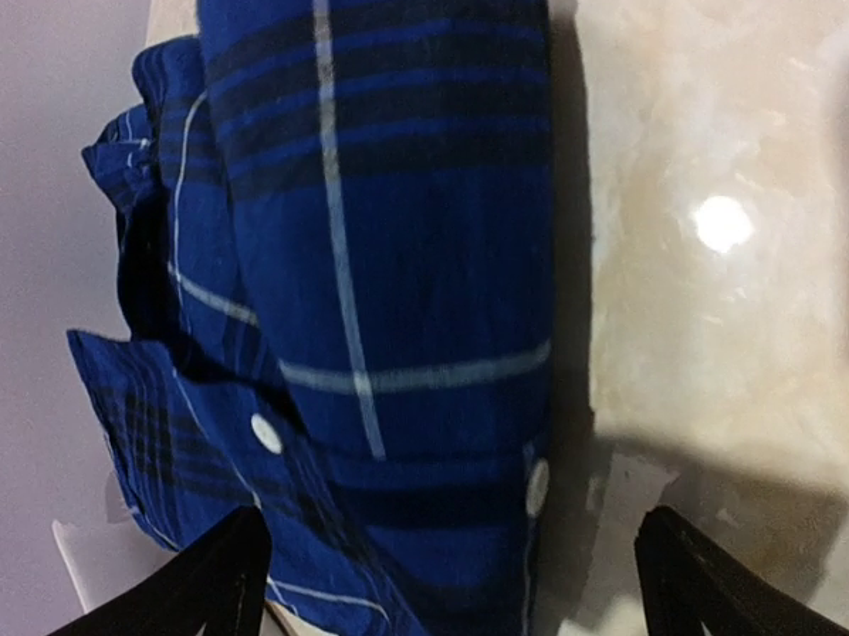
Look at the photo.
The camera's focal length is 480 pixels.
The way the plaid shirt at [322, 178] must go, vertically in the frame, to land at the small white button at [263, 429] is down.
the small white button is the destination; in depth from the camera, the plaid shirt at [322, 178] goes farther
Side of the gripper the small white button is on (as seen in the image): left
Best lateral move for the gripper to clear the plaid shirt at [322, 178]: right.
